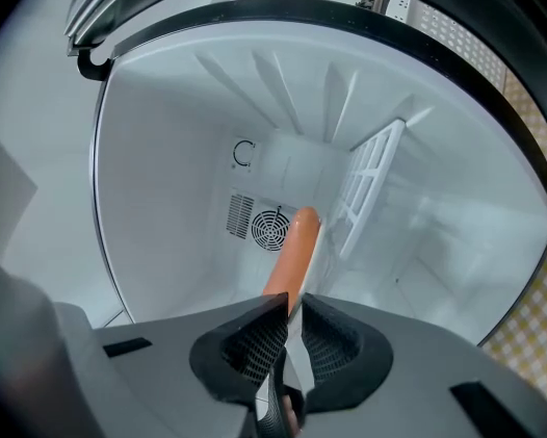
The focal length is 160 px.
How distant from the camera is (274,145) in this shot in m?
0.254

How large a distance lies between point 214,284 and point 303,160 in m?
0.329

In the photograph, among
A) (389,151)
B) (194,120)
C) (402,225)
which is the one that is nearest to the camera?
(389,151)

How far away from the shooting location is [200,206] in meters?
0.289

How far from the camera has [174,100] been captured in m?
0.146

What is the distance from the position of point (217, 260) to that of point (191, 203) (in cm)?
15.7

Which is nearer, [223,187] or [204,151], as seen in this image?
[204,151]

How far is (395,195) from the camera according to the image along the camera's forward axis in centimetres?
21.6

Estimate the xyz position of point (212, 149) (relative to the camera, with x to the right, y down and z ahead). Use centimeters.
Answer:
(-10.8, -12.0, 26.0)

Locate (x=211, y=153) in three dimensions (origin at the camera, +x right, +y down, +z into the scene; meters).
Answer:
(-0.111, -0.114, 0.263)

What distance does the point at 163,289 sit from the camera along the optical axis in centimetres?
24.3

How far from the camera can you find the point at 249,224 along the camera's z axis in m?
0.310

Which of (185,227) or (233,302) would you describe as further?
(233,302)

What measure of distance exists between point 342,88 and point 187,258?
1.111ft

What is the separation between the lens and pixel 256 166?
0.274 meters

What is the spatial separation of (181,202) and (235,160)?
11.8cm

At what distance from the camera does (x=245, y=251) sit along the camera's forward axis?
1.088 ft

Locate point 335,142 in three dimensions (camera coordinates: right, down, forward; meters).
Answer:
(0.081, -0.105, 0.190)

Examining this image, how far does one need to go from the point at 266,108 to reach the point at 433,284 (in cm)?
30.1

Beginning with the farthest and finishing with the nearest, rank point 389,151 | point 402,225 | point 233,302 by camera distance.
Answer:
point 233,302, point 402,225, point 389,151

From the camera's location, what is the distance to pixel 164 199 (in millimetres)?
206

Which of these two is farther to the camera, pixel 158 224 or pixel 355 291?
pixel 355 291

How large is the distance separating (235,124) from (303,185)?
0.161 metres
